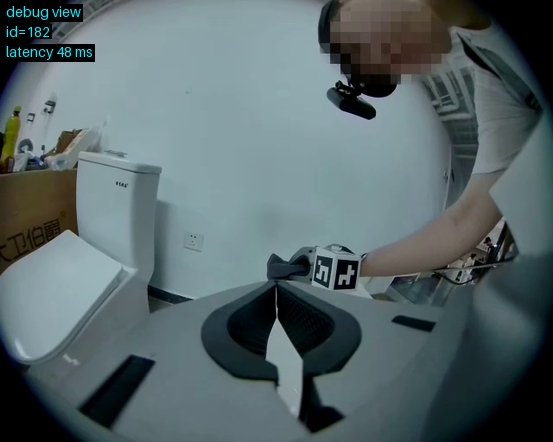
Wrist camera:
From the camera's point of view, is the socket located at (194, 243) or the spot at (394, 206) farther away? The spot at (394, 206)
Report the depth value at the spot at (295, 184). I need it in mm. Approximately 518 mm
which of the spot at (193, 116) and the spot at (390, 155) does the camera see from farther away The spot at (390, 155)
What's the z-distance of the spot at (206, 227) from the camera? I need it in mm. Approximately 496 mm
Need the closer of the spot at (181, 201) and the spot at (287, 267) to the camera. The spot at (287, 267)
